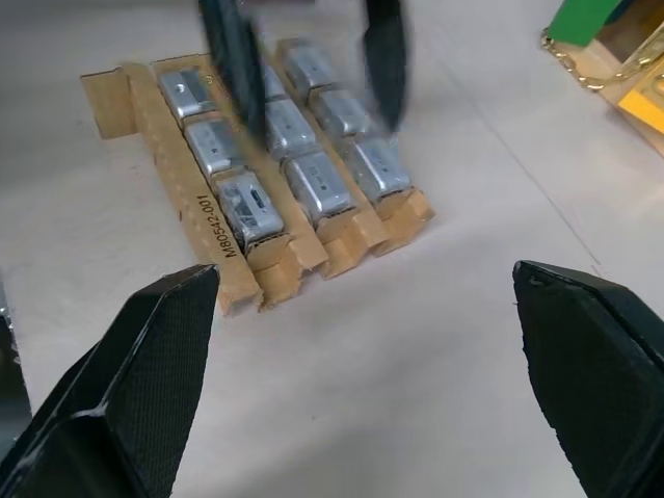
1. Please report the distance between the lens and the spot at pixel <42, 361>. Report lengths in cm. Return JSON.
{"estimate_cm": 22.1}
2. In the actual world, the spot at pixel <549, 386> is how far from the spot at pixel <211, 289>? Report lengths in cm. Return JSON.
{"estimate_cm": 7.6}
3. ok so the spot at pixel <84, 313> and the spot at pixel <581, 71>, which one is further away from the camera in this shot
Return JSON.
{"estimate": "spot at pixel <581, 71>"}
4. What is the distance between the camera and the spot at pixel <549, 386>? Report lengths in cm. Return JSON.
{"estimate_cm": 8.3}
